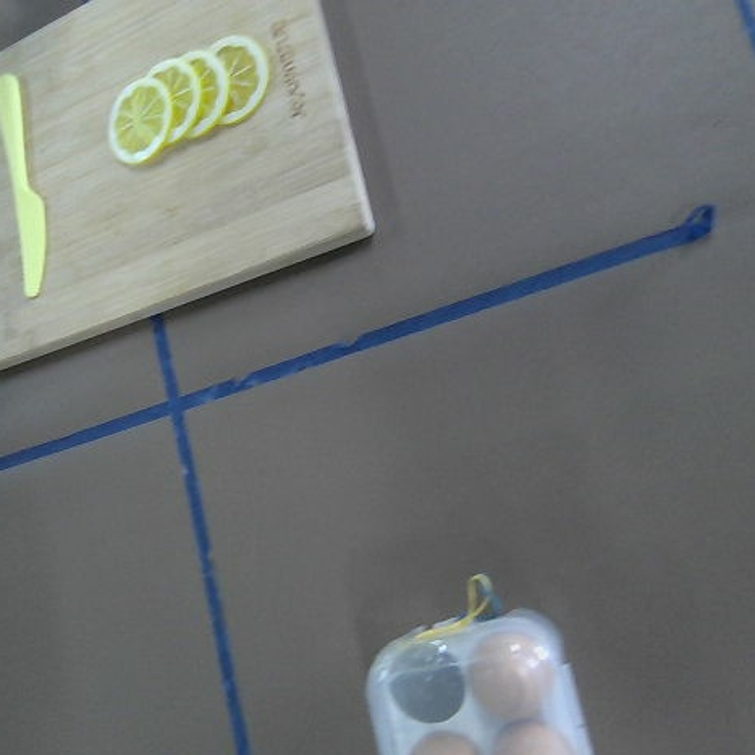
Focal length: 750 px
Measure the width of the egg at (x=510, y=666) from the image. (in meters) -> approximately 0.04 m
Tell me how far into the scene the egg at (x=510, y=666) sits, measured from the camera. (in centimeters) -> approximately 37 cm
